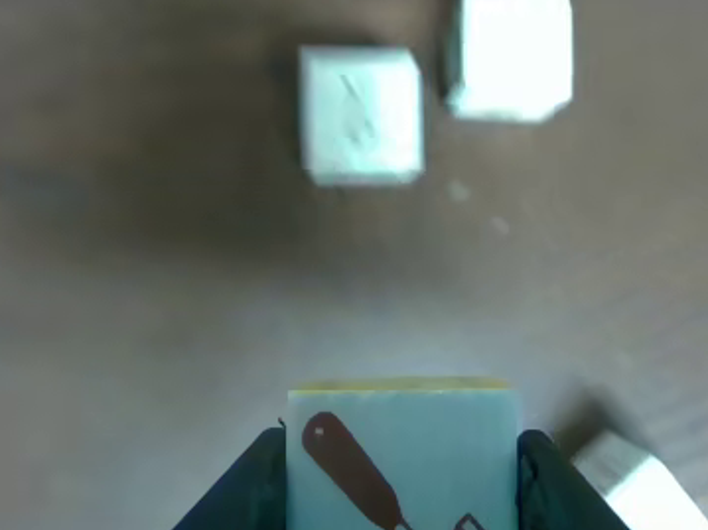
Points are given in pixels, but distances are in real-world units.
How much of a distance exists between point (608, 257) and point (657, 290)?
0.066 feet

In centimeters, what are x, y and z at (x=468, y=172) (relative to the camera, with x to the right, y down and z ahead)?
(3.7, -3.0, 20.3)

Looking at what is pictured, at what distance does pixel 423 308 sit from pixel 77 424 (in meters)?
0.108

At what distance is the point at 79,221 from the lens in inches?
7.73

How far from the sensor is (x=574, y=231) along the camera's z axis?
0.669 ft

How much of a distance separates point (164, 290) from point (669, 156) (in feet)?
0.553

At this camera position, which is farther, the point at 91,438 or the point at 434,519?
the point at 91,438

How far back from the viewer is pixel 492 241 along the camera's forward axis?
203 mm

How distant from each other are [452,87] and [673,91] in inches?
3.16

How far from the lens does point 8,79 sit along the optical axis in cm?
19.6

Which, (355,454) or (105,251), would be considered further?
(105,251)

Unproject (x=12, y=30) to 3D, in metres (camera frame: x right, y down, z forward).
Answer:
(-0.102, -0.071, 0.197)

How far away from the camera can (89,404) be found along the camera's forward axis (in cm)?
19.5

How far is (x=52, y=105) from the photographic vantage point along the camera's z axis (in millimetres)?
197

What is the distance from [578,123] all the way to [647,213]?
0.124 feet

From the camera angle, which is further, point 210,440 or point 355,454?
point 210,440

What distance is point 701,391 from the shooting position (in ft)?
0.670

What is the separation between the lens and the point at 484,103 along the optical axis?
0.187 meters

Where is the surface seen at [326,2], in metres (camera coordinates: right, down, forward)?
(-0.009, -0.084, 0.202)

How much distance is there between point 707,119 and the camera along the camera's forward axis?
20.8 centimetres

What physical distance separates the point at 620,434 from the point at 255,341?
4.71 inches
